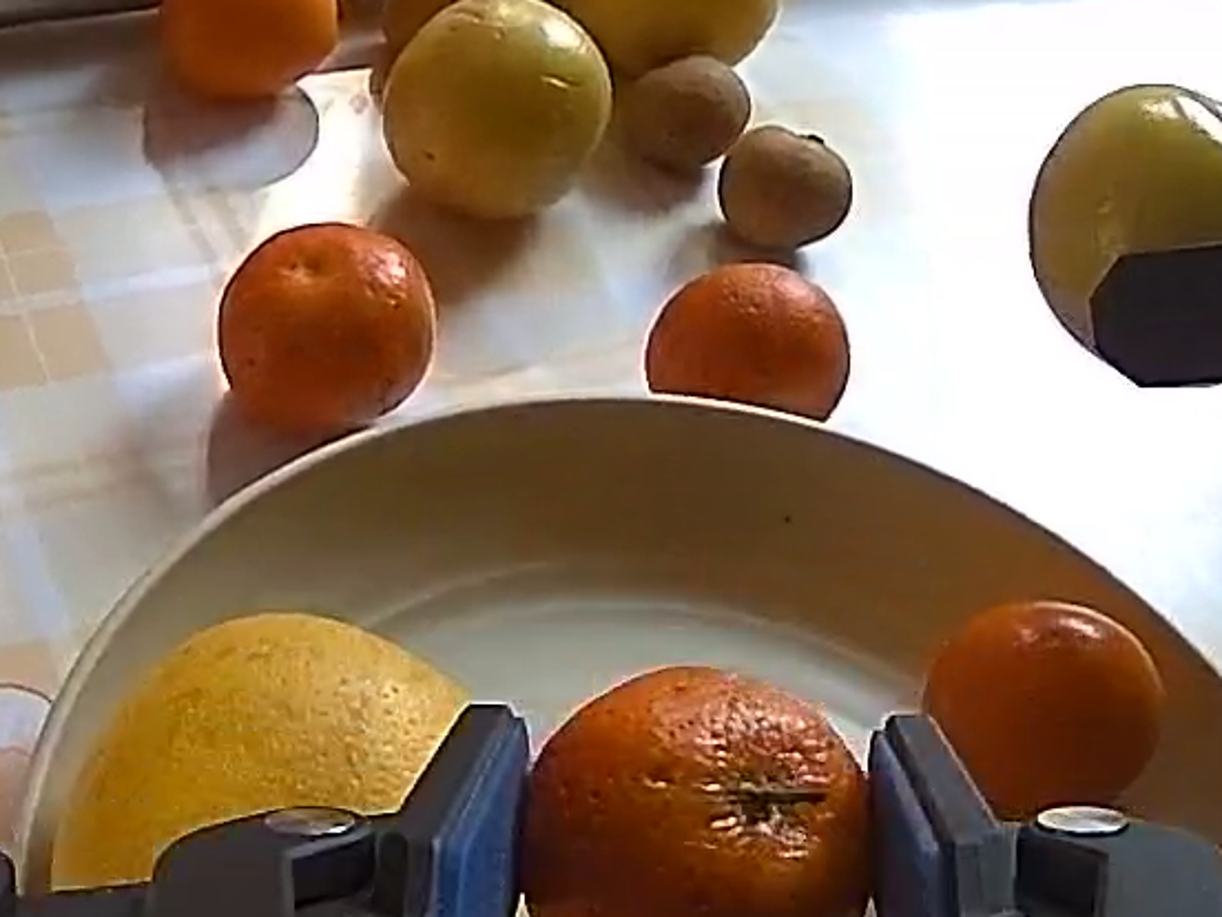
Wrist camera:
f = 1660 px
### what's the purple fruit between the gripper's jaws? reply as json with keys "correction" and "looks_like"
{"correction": "the fruit between the jaws is orange, not purple", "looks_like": "an orange or tangerine with a dark stem spot"}

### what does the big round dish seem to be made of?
probably glazed ceramic

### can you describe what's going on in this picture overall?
a gripper is holding a piece of citrus fruit over or in a pale round dish that has other fruit in it. more fruit in orange, yellow-green and brown is scattered on the brightly lit surface behind the dish.

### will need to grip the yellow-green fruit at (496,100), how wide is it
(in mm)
48 millimetres.

